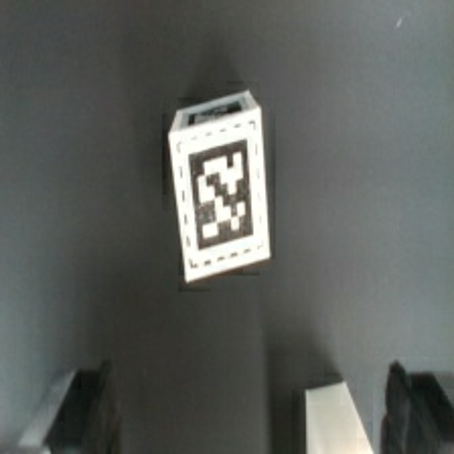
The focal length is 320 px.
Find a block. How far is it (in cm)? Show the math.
Position in the image: (215, 146)
Opposite edges: (174, 191), (263, 181)
Apparent size = √((263 − 174)² + (191 − 181)²) = 90 px
True size ≈ 3.0 cm
Depth = focal length × true size / apparent size = 320 × 3.0 / 90 = 10.7 cm
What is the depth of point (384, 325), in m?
0.159
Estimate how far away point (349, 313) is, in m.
0.156
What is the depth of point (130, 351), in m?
0.150
